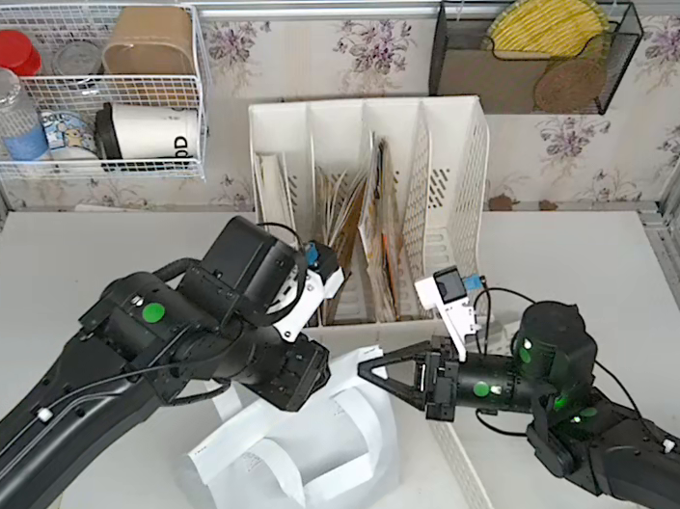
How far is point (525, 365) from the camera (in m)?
0.66
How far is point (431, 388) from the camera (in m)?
0.71
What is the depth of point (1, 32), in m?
0.94
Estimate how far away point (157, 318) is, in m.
0.47
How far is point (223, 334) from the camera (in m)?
0.52
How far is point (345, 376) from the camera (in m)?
0.73
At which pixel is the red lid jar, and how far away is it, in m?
(13, 49), 0.933 m
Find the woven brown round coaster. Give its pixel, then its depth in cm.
(565, 87), 99.0 cm
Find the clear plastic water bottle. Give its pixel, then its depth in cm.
(17, 128), 92.4 cm
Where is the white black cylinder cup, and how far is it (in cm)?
(121, 132), 93.6 cm
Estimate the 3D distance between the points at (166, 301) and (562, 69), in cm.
71.9
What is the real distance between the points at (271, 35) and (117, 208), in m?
0.43
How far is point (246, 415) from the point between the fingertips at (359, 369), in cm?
13.1
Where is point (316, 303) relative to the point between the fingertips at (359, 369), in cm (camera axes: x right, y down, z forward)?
-4.5, -7.4, -10.0
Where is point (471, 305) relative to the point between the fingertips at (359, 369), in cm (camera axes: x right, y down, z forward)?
11.2, -6.9, -2.5
